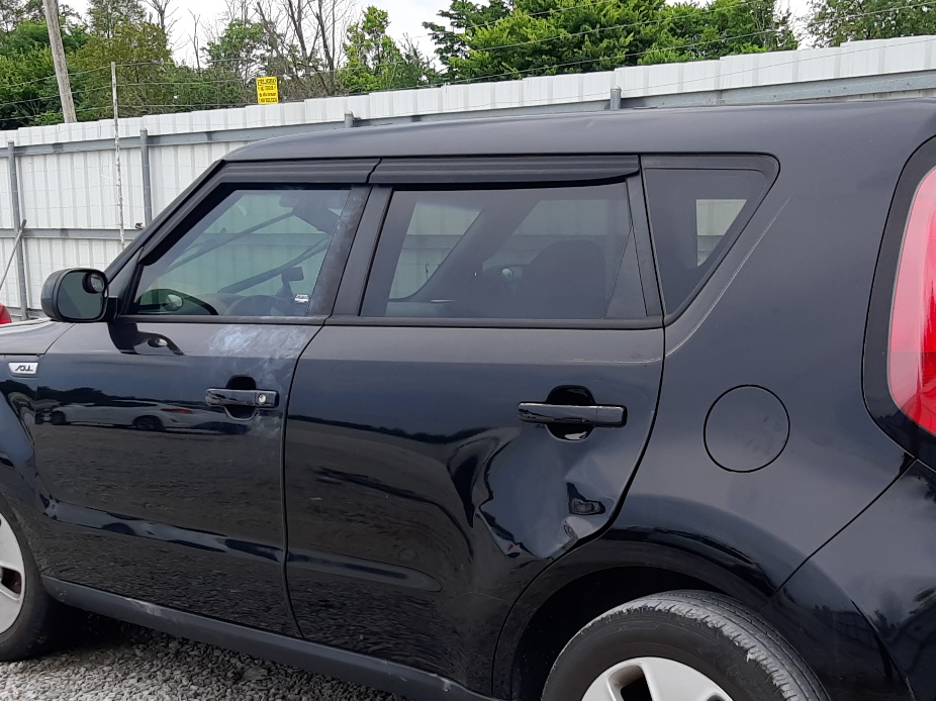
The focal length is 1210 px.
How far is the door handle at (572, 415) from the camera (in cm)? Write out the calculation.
Opposite edges: (518, 413), (625, 417)
Real size ~ 20.6 cm
Size in pixels = sqrt((625 - 518)**2 + (417 - 413)**2) = 107 px
Distance = focal length * real size / size in pixels = 1210 * 20.6 / 107 = 233.0 cm
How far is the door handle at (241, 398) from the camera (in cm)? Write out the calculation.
Opposite edges: (204, 396), (278, 401)
Real size ~ 17.8 cm
Size in pixels = sqrt((278 - 204)**2 + (401 - 396)**2) = 74 px
Distance = focal length * real size / size in pixels = 1210 * 17.8 / 74 = 291.1 cm
